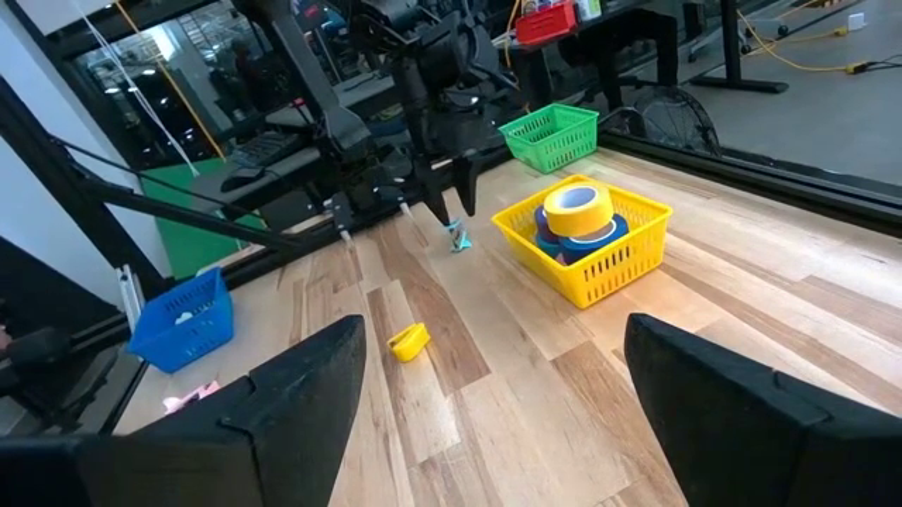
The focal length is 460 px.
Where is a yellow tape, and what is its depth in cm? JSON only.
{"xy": [578, 203], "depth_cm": 42.7}
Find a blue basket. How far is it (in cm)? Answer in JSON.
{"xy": [171, 344], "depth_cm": 56.9}
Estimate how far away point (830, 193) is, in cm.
38.9
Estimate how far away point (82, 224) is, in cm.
65.1
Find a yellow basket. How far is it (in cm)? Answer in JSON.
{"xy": [612, 266], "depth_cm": 38.5}
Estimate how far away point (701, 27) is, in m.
3.515
